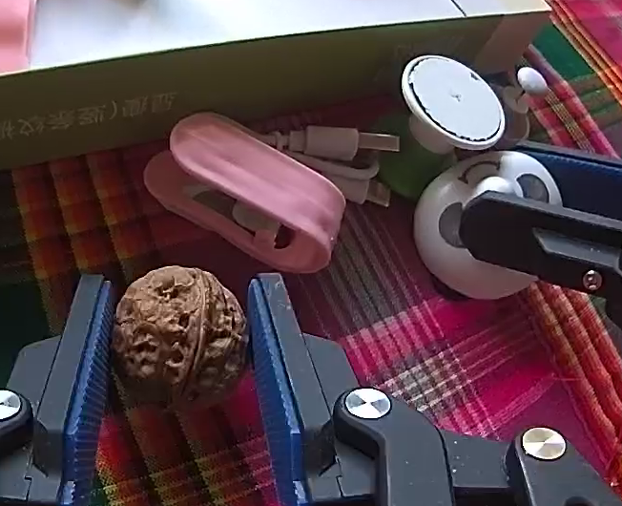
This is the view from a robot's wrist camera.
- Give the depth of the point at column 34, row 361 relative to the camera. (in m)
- 0.087 m
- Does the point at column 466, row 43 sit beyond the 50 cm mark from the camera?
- No
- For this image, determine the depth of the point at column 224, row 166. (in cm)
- 13.0 cm
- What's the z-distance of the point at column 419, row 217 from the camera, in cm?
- 16.4 cm
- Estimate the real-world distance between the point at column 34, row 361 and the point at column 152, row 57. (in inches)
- 2.9 in
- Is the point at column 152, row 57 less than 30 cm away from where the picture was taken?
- Yes
